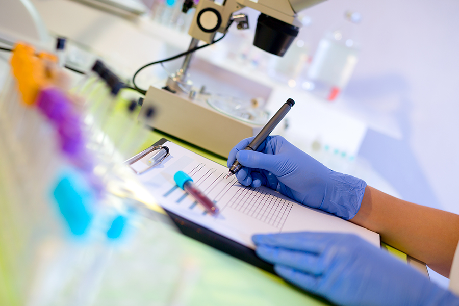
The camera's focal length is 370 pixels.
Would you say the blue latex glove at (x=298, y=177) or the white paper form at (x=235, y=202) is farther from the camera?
The blue latex glove lies farther out.

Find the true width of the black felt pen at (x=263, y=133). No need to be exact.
Something like 1cm.

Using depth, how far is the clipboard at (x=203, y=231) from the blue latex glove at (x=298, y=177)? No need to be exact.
Roughly 16cm.

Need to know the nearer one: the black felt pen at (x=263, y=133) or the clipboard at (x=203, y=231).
That would be the clipboard.

